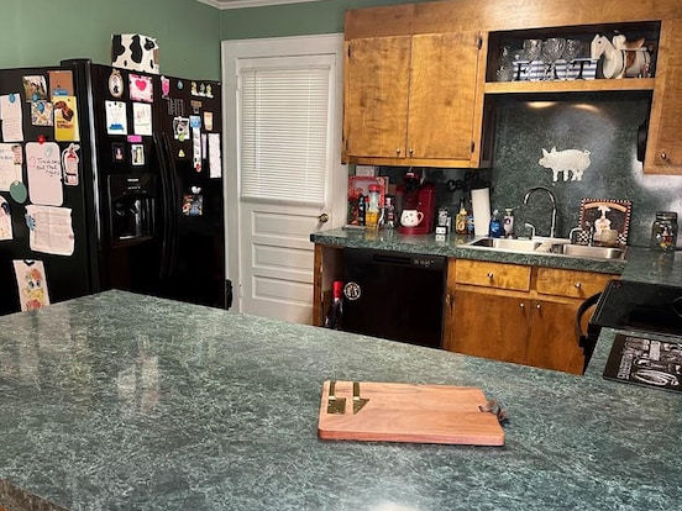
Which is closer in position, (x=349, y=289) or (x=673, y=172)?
(x=673, y=172)

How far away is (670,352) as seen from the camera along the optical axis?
4.91 feet

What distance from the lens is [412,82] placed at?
3356 mm

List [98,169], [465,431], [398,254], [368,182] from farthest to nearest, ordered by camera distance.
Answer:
[368,182] → [398,254] → [98,169] → [465,431]

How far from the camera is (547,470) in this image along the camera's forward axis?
89 cm

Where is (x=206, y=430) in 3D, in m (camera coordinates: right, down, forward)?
(-0.23, 0.30, 1.00)

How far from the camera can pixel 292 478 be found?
859 mm

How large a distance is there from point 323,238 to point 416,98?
3.17 ft

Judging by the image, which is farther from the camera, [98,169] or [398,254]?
[398,254]

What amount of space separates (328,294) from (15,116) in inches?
74.3

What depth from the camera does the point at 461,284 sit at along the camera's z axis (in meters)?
3.11

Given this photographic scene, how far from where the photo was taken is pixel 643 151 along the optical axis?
3.09m

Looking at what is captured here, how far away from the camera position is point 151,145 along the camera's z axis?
2972 millimetres

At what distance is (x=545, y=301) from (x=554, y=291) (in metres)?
0.07

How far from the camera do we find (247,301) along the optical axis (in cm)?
459

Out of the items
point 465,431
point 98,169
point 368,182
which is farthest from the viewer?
point 368,182

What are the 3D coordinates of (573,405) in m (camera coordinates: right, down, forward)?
(0.45, 0.29, 1.14)

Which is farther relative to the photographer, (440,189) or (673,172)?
(440,189)

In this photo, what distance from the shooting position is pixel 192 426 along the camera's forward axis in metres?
1.01

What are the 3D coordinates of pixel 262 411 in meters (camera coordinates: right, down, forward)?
(-0.15, 0.29, 1.08)

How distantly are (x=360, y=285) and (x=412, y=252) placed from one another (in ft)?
1.20

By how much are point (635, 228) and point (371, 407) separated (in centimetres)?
275

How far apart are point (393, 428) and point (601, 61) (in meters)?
2.76
